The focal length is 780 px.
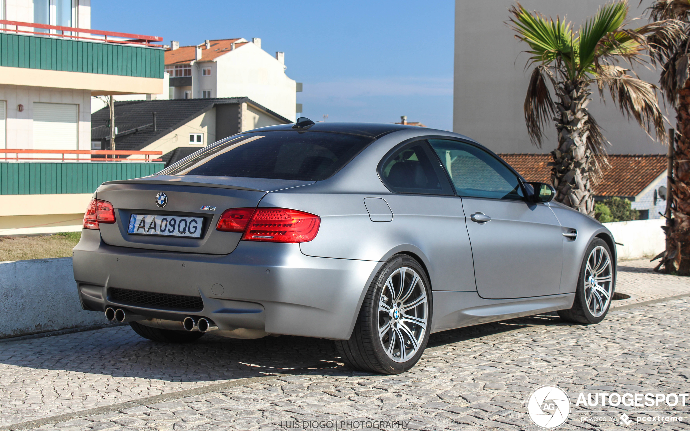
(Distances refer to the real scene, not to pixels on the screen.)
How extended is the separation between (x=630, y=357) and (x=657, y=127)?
208 inches

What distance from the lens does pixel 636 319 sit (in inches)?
298

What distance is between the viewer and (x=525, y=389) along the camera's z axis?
4766 millimetres

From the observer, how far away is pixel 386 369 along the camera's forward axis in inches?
196

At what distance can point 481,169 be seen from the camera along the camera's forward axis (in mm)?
6293

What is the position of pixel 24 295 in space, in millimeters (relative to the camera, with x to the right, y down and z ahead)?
(-2588, 645, 6293)

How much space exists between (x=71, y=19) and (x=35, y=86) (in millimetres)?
2590

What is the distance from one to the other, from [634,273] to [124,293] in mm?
9122

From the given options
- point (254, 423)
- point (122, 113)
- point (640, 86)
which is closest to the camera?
point (254, 423)

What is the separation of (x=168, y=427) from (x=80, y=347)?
228 centimetres

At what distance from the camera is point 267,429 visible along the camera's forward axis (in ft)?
12.7

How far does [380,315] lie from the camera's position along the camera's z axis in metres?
4.98

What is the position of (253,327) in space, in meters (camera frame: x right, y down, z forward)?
(-0.53, 0.65, 4.52)

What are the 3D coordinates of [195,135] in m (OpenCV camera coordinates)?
(-10.04, -5.41, 52.38)

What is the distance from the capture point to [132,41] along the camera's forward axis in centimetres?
2402

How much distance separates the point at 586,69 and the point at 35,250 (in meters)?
12.9

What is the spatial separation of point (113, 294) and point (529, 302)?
3.21 m

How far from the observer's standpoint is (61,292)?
21.4ft

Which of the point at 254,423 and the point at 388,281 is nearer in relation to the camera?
the point at 254,423

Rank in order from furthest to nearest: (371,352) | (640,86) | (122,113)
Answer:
(122,113), (640,86), (371,352)

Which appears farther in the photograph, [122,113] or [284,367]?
[122,113]

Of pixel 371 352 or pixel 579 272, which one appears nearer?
pixel 371 352

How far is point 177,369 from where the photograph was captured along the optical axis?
17.0 feet
